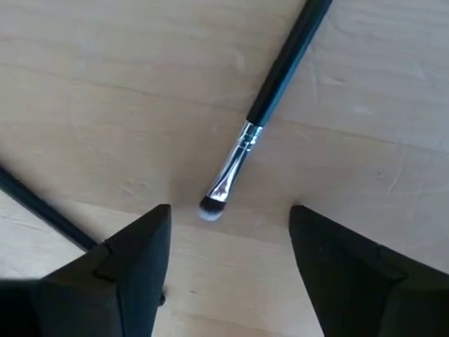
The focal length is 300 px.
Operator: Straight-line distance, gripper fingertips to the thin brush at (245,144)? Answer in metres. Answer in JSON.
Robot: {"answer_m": 0.028}
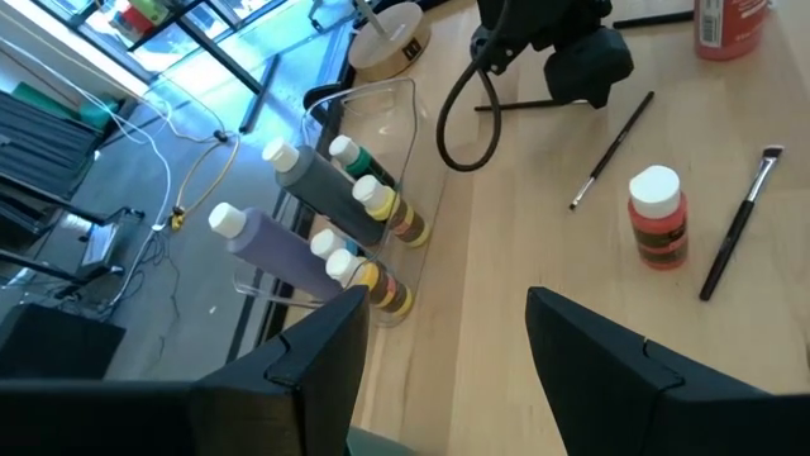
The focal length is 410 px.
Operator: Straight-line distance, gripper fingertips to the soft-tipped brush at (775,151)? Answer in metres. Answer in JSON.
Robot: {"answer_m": 0.345}
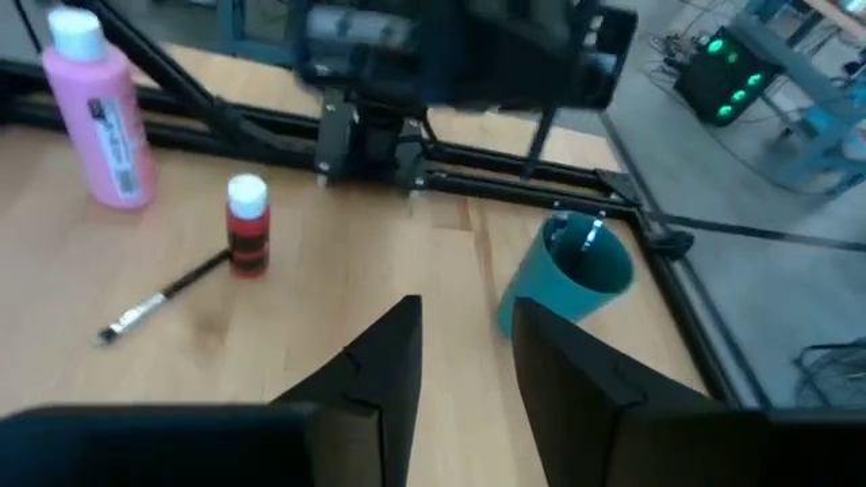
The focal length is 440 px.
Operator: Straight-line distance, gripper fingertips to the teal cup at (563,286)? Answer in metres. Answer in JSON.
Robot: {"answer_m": 0.252}
